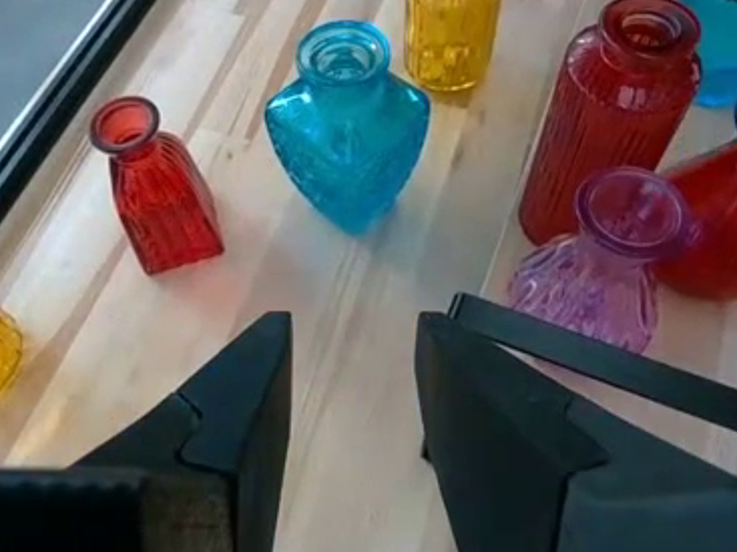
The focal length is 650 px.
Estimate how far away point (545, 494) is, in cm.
6.3
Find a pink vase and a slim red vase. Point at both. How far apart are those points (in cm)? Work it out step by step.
Pink vase: pixel (583, 284), depth ≈ 25.3 cm
Slim red vase: pixel (163, 195), depth ≈ 35.9 cm
Gap in the image plane ≈ 19.0 cm
Depth gap = 35.9 - 25.3 = 10.6 cm
Straight-line distance = √(gap in the image plane² + depth gap²) = √(19.0² + 10.6²) = 21.8 cm
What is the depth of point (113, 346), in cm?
38.5
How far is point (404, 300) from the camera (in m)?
0.381
